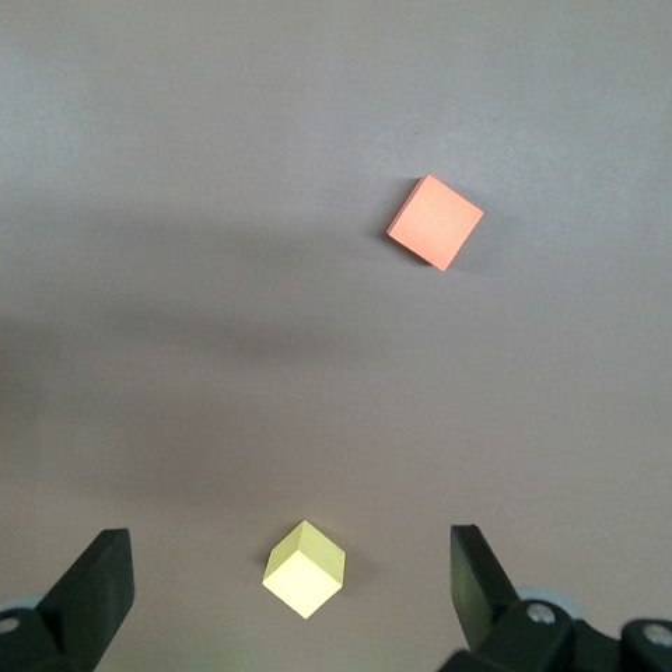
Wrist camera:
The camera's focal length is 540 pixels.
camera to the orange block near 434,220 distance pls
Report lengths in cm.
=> about 47.2 cm
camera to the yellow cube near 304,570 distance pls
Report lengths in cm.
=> about 56.6 cm
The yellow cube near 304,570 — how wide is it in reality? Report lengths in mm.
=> about 82 mm
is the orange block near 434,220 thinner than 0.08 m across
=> yes
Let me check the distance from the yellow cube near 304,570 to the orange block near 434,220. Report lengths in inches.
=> about 14.9 in
